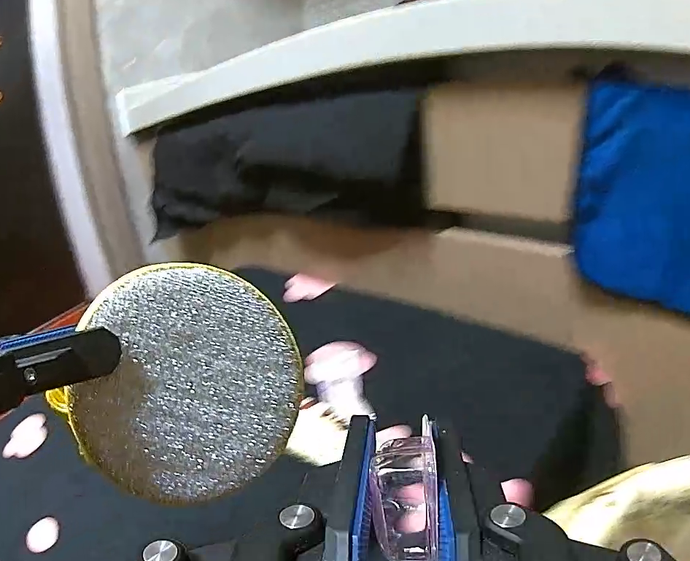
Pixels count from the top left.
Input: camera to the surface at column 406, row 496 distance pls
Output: 9.4 centimeters
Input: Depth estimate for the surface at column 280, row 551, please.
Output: 6.5 centimeters
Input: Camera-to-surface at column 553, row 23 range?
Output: 28.2 centimeters
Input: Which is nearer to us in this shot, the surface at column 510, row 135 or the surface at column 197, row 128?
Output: the surface at column 510, row 135
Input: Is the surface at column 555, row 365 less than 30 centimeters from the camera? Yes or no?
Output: no
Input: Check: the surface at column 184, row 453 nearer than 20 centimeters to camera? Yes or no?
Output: yes
